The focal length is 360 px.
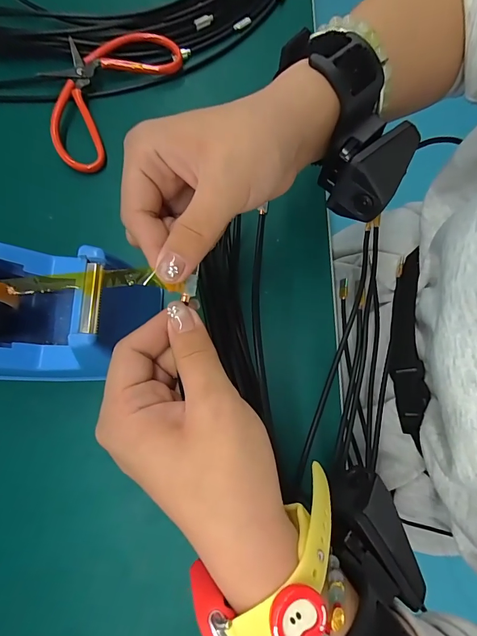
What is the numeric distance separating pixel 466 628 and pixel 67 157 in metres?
0.401

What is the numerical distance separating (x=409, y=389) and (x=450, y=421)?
95 millimetres

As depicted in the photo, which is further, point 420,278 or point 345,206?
point 420,278

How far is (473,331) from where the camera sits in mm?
196

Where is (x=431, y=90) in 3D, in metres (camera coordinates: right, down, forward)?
(0.126, -0.149, 0.237)

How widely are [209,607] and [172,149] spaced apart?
0.606 feet

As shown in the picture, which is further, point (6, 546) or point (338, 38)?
point (6, 546)

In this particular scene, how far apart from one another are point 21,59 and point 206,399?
1.198 ft

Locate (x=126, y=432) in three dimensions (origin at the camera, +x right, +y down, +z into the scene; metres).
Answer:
(-0.043, 0.045, 0.141)

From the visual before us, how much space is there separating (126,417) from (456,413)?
6.70 inches

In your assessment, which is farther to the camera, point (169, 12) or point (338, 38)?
point (169, 12)

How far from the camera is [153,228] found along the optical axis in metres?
0.166

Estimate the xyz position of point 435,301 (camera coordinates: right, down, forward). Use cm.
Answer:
(14.3, -1.2, 26.4)

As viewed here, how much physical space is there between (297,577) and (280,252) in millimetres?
210

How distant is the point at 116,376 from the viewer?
0.154 meters

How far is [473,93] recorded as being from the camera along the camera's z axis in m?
0.236

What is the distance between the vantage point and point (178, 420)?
147 millimetres

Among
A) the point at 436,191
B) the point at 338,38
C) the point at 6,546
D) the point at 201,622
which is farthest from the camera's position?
the point at 436,191

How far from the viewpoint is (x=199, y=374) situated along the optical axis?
15.0 cm

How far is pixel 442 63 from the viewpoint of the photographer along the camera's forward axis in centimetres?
22.3

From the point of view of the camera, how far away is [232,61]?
321mm

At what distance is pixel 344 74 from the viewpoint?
0.570 ft

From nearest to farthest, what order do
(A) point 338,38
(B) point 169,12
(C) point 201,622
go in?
(C) point 201,622 → (A) point 338,38 → (B) point 169,12
